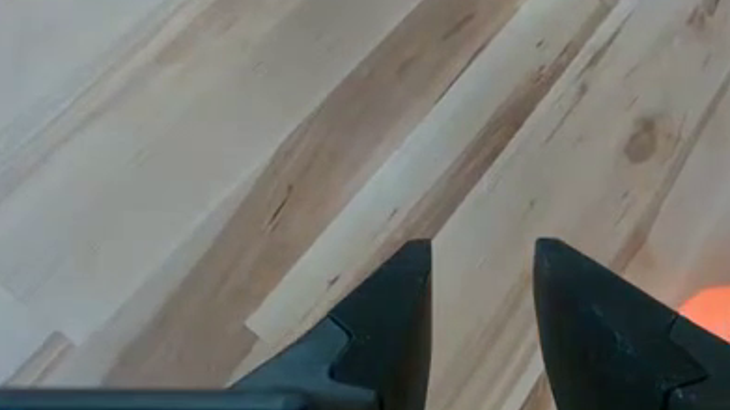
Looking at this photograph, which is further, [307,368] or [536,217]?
[536,217]

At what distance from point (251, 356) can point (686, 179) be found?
269 millimetres

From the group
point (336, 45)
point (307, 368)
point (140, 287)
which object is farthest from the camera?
point (336, 45)

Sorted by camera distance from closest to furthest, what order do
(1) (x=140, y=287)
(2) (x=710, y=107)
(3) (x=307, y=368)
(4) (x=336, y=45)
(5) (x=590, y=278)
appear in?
1. (3) (x=307, y=368)
2. (5) (x=590, y=278)
3. (1) (x=140, y=287)
4. (4) (x=336, y=45)
5. (2) (x=710, y=107)

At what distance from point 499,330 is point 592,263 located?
0.23 meters

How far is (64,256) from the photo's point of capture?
0.889ft

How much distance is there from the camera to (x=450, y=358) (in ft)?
0.99

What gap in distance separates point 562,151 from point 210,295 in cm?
20.1

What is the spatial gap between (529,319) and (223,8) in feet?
0.73

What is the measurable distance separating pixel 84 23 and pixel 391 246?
0.18 m

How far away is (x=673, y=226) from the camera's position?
1.123ft

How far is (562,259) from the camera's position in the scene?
0.09 meters

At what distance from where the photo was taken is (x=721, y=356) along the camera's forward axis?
0.204 ft

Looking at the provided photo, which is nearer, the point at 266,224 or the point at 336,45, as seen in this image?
the point at 266,224

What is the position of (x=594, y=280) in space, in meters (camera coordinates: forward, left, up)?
(0.085, -0.033, -0.011)

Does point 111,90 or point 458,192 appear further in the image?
point 458,192

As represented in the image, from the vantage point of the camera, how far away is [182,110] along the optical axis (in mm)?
291

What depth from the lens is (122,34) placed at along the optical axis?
0.29 metres

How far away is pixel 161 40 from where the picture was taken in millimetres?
294

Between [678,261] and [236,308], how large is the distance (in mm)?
248

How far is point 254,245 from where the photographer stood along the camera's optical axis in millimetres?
289

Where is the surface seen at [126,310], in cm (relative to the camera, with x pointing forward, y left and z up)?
(27.3, 10.0, -4.4)

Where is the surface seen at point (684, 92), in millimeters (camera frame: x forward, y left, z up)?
(361, -204, 72)
